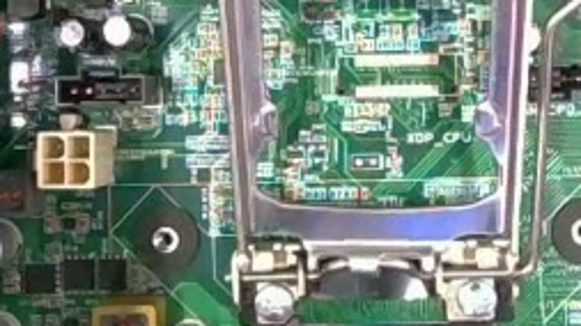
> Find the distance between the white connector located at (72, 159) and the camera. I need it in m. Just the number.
0.152
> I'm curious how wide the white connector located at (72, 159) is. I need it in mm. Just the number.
13
